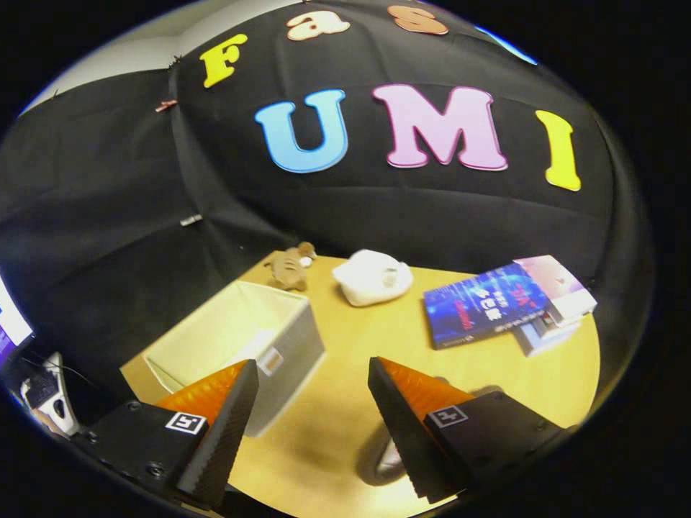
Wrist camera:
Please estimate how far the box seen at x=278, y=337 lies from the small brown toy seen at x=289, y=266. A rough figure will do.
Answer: About 42 cm apart.
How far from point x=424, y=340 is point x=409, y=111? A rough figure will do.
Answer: 67 cm
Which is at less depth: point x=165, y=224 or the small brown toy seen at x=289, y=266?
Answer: The small brown toy seen at x=289, y=266.
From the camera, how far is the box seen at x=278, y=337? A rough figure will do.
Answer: 30 cm, roughly.
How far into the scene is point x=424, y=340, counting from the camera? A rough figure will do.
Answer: Maybe 45 cm.
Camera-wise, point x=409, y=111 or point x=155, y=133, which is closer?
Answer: Closer: point x=409, y=111
